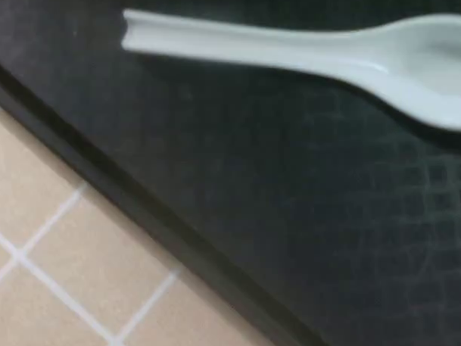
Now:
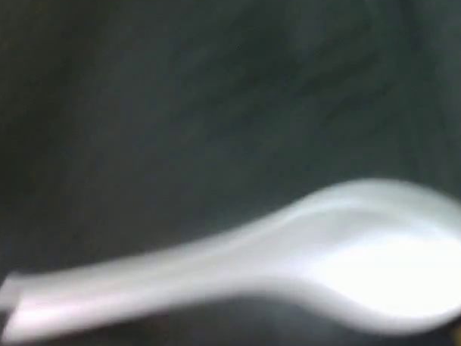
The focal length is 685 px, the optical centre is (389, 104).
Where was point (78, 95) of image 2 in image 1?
out of view
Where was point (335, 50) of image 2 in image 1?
out of view
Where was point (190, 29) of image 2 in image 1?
out of view
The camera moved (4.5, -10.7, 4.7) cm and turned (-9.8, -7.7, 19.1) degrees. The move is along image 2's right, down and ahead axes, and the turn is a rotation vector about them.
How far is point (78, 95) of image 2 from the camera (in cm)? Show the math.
In image 1: out of view, so can't triangulate
Depth ≈ 24.8 cm
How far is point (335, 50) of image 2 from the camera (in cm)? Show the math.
In image 1: out of view, so can't triangulate
Depth ≈ 23.4 cm
